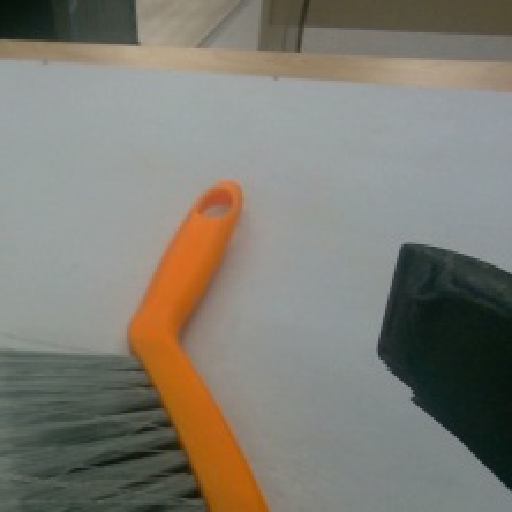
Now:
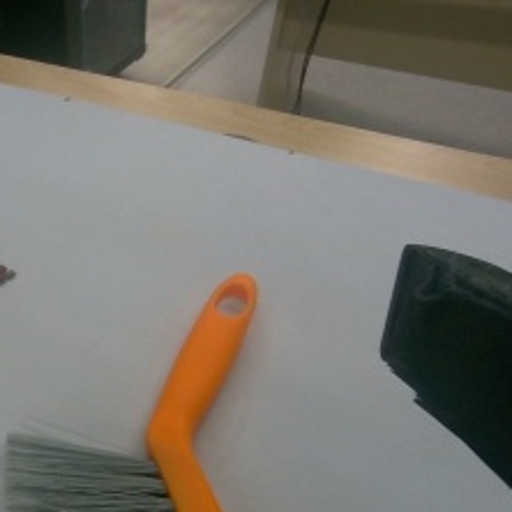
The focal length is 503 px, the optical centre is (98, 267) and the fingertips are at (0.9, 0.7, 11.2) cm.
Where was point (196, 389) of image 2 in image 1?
[181, 288]
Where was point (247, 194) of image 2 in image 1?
[231, 118]
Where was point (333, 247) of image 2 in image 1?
[323, 153]
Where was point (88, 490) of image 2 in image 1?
[65, 388]
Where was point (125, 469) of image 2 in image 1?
[106, 366]
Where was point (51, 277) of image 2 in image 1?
[30, 212]
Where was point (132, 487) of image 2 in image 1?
[113, 381]
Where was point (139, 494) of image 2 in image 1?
[120, 387]
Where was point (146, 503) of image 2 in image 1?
[127, 395]
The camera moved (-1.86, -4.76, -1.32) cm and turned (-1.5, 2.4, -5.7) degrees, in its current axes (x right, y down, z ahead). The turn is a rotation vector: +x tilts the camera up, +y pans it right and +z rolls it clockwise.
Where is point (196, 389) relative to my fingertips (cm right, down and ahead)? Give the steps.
Match in image 1: (181, 288)
Lens distortion: small
Corrected for the turn = (181, 288) rotated by (1.5, -2.4, 5.7) degrees = (158, 282)
Parallax in y = 282 - 389 = -107 px
Pixels from centre = 282 - 267 = 15 px
Depth = (focal length * move down - pixels from centre * move ahead) / parallax = (503 * (-4.76) - 15 * (-1.32)) / (-107) = (-2394.28 - (-19.8)) / (-107) = -2374.48 / (-107) = 22.2 cm
Right of the camera = (x - centre x) * depth / focal length = (196 - 98) * 22.2 / 503 = 4.3 cm
Down from the camera = (y - centre y) * depth / focal length = (389 - 267) * 22.2 / 503 = 5.4 cm
Offset = (right, down, depth) - fingertips = (4.3, 5.4, 22.2) - (0.9, 0.7, 11.2) = (3.4, 4.7, 11.0) cm
Between the fingers? no
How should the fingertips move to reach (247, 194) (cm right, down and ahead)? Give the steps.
Match in image 1: (231, 118)
Lens distortion: small
Corrected for the turn = (231, 118) rotated by (1.5, -2.4, 5.7) degrees = (224, 118)
Parallax in y = 118 - 194 = -76 px
Pixels from centre = 118 - 267 = -149 px
Depth = (focal length * move down - pixels from centre * move ahead) / parallax = (503 * (-4.76) - (-149) * (-1.32)) / (-76) = (-2394.28 - 196.68) / (-76) = -2590.96 / (-76) = 34.1 cm
Right of the camera = (x - centre x) * depth / focal length = (247 - 98) * 34.1 / 503 = 10.1 cm
Down from the camera = (y - centre y) * depth / focal length = (194 - 267) * 34.1 / 503 = -4.9 cm
Offset = (right, down, depth) - fingertips = (10.1, -4.9, 34.1) - (0.9, 0.7, 11.2) = (9.2, -5.6, 22.9) cm
Between the fingers? no
